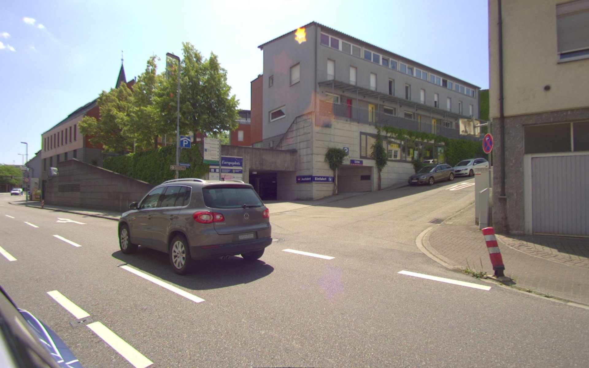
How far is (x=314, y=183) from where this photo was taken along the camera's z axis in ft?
69.8

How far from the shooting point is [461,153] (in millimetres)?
32025

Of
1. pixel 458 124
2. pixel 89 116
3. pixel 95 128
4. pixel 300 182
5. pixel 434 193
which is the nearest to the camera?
pixel 434 193

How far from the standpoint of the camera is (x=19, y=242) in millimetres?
8726

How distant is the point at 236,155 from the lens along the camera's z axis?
789 inches

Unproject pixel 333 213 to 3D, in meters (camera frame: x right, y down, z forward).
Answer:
(1.97, 1.34, 13.90)

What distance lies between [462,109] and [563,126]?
1264 inches

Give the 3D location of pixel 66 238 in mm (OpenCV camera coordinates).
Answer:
(-6710, 1608, 9190)

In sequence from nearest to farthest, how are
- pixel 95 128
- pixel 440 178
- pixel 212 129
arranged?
1. pixel 212 129
2. pixel 440 178
3. pixel 95 128

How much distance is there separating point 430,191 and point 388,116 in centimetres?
1134

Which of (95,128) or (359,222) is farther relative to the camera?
(95,128)

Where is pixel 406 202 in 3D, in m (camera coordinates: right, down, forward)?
(6.10, 1.01, 16.10)

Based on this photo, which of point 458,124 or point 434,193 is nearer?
point 434,193

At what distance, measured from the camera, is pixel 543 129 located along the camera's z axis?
323 inches

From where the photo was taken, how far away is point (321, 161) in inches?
854

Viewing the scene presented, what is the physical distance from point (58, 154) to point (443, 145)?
1782 inches

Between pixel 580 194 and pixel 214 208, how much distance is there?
353 inches

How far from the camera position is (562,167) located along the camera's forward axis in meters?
7.88

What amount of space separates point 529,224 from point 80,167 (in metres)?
30.7

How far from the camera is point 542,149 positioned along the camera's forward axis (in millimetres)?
8207

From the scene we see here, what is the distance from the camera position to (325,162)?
21.9m

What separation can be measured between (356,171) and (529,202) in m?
18.8

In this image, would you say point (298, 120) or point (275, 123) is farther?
point (275, 123)
